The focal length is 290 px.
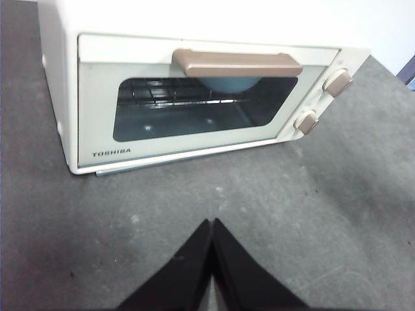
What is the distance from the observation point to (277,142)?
21.22 inches

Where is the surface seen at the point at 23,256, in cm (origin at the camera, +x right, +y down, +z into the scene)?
(-18.4, 9.9, 28.8)

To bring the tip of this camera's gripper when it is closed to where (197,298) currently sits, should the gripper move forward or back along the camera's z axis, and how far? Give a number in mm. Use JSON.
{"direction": "back", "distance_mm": 37}

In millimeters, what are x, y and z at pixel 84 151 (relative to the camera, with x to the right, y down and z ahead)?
(-135, -4, 314)

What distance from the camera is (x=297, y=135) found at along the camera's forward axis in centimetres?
49.6

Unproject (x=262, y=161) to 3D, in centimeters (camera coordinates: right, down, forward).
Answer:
(8.3, 1.0, 48.9)

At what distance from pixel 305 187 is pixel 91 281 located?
340 mm

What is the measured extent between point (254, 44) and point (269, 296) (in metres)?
0.263

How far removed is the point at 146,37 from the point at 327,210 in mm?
372

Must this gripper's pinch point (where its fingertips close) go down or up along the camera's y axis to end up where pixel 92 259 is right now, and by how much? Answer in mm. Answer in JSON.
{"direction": "down", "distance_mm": 78}

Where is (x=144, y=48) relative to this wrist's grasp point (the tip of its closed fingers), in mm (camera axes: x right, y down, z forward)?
(-56, -117, 116)

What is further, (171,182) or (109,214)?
(171,182)

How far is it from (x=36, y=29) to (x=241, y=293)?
23.99 inches

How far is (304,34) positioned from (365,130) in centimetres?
41.8

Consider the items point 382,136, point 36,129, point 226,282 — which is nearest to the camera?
point 226,282

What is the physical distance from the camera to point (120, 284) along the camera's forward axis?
0.986 ft

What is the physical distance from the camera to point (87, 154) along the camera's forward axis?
0.318 meters

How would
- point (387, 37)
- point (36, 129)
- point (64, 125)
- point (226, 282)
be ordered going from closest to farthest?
point (226, 282) < point (64, 125) < point (36, 129) < point (387, 37)

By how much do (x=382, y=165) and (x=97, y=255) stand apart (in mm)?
550

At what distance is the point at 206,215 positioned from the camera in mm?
386

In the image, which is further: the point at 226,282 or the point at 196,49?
the point at 196,49

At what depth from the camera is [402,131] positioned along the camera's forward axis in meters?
0.722

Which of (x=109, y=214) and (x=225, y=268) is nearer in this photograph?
(x=225, y=268)

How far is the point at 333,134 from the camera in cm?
61.5

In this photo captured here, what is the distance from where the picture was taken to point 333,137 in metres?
0.605

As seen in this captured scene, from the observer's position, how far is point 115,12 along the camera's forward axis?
0.235 metres

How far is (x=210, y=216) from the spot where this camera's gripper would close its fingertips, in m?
0.269
